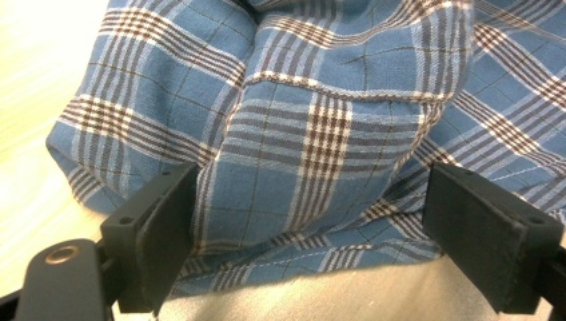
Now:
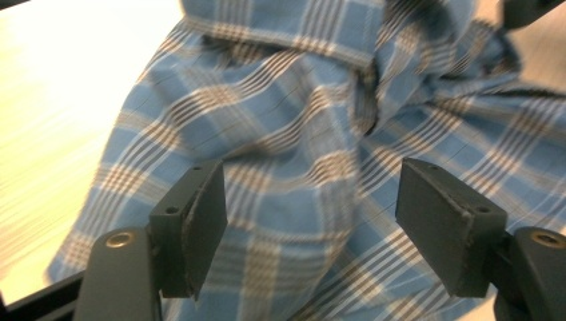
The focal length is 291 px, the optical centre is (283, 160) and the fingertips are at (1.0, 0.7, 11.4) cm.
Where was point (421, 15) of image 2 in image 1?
out of view
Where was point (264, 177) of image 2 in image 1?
[327, 31]
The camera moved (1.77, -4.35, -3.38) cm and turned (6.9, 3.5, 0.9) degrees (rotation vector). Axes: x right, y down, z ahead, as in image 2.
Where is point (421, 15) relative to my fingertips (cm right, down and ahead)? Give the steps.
In image 1: out of view, so can't triangulate
Depth: about 15.2 cm
Right of the camera: about 7.3 cm
Down from the camera: about -7.7 cm
Offset = (right, down, depth) - fingertips = (7.3, -7.7, 15.2) - (1.0, 0.7, 11.4) = (6.3, -8.4, 3.8) cm
Between the fingers? no
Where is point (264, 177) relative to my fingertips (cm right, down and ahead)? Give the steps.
In image 1: (327, 31)
Lens distortion: small
Without the rotation = (327, 31) rotated by (-6.9, -3.5, -0.9) degrees = (306, 71)
Parallax in y = 71 - 177 = -106 px
Pixels from centre = 71 - 160 = -89 px
Depth = (focal length * move down - pixels from centre * move ahead) / parallax = (291 * (-4.35) - (-89) * (-3.38)) / (-106) = (-1265.85 - 300.82) / (-106) = -1566.67 / (-106) = 14.8 cm
Right of the camera = (x - centre x) * depth / focal length = (264 - 283) * 14.8 / 291 = -1.0 cm
Down from the camera = (y - centre y) * depth / focal length = (177 - 160) * 14.8 / 291 = 0.9 cm
Offset = (right, down, depth) - fingertips = (-1.0, 0.9, 14.8) - (1.0, 0.7, 11.4) = (-2.0, 0.2, 3.4) cm
Between the fingers? no
